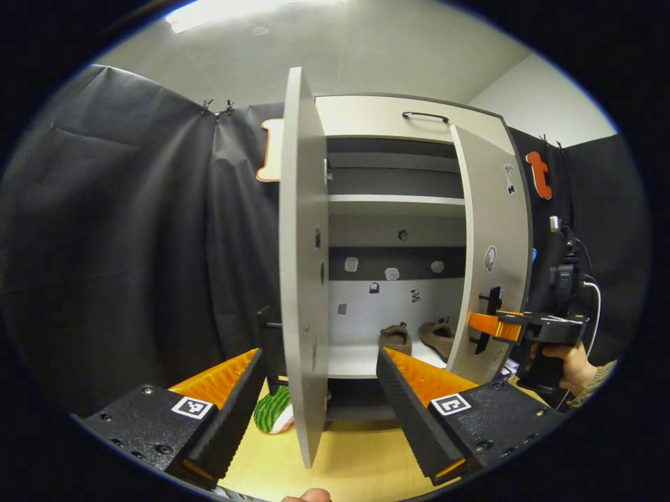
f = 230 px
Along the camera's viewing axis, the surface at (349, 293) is 27.6 inches out.
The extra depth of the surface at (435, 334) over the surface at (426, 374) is 16.7 inches.
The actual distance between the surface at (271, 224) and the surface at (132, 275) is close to 18.7 inches.
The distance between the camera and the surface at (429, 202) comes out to 16.5 inches.
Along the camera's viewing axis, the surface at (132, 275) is 14.7 inches out.
